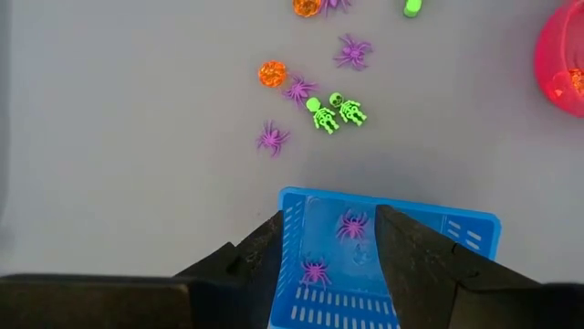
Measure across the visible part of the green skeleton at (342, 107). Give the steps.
Actual size ≈ 3.3 cm
Opposite edges: (330, 101), (365, 119)
Size in pixels = √((365 - 330)² + (119 - 101)²) = 39 px
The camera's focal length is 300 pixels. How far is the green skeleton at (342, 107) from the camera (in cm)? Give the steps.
Distance = focal length × actual size / size in pixels = 300 × 3.3 / 39 = 25.4 cm
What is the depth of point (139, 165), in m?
0.29
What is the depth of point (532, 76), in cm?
23.5
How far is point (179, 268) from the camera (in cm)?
29.4
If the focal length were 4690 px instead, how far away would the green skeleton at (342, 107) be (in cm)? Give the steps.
Distance = focal length × actual size / size in pixels = 4690 × 3.3 / 39 = 396.8 cm
